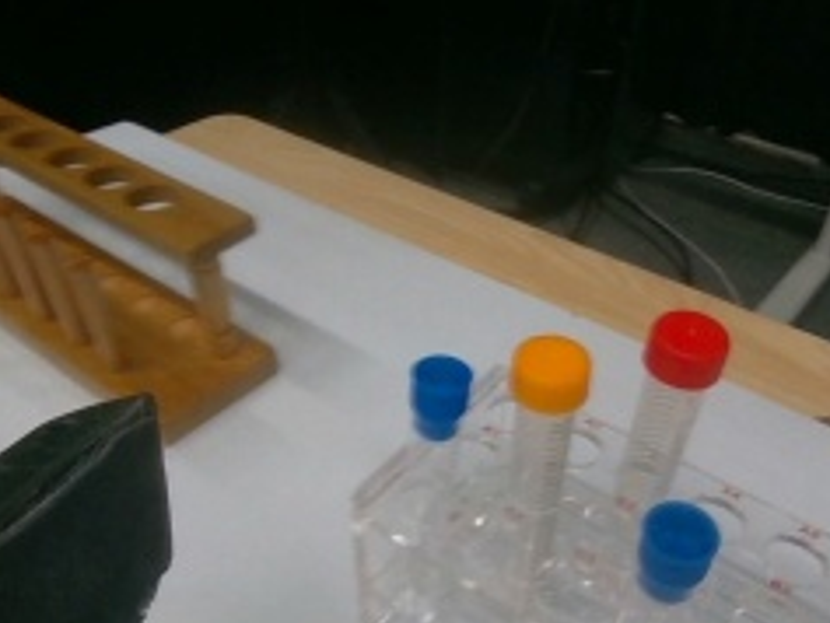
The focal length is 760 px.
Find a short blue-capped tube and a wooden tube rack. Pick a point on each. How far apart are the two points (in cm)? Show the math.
Short blue-capped tube: pixel (439, 372), depth: about 19.9 cm
Wooden tube rack: pixel (141, 341), depth: about 36.3 cm
Gap in the image plane: about 14.7 cm
Depth gap = 36.3 - 19.9 = 16.4 cm
Total distance = sqrt(gap in the image plane^2 + depth gap^2) = sqrt(14.7^2 + 16.4^2) = 22.0 cm
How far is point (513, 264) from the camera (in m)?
0.493
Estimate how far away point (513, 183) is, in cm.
168.3
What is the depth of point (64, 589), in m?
0.066
